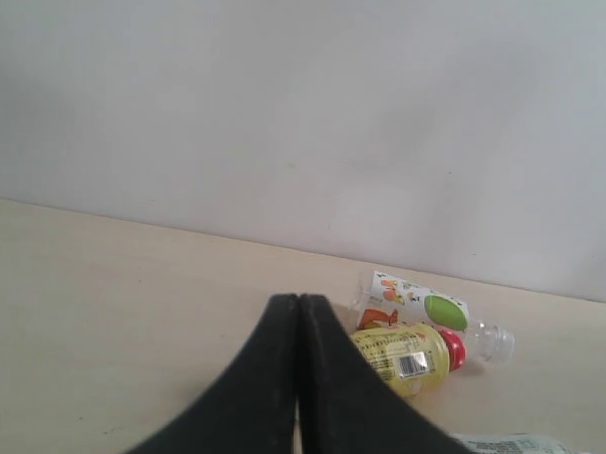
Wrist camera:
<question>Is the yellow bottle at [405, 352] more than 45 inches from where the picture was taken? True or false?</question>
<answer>false</answer>
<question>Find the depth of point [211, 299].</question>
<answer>21.8 inches</answer>
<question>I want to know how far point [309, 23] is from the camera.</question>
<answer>22.6 inches</answer>
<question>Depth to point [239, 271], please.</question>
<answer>24.7 inches</answer>
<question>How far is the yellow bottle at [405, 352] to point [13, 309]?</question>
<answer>14.1 inches</answer>
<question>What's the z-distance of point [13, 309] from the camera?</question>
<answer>18.0 inches</answer>
